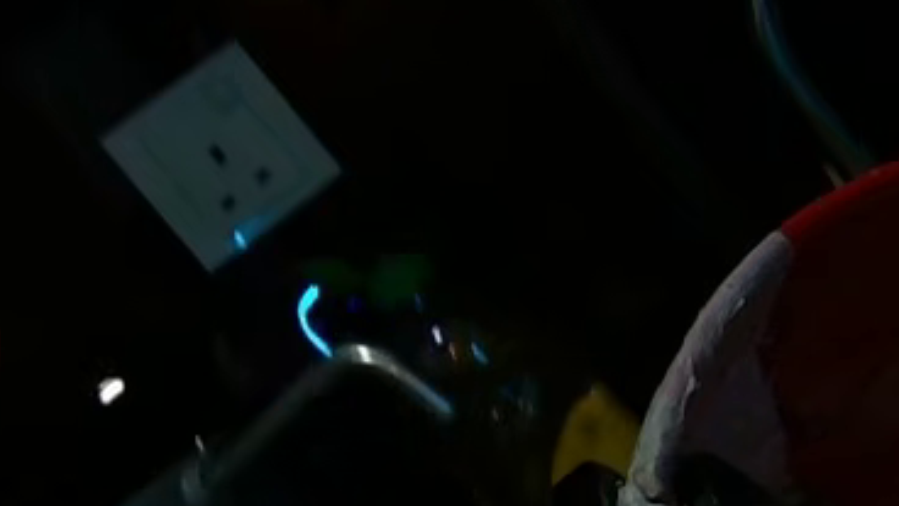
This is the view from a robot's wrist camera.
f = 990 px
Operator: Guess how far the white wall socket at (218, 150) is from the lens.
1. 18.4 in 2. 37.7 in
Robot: 1. 18.4 in
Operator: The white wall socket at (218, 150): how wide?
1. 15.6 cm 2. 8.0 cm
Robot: 2. 8.0 cm
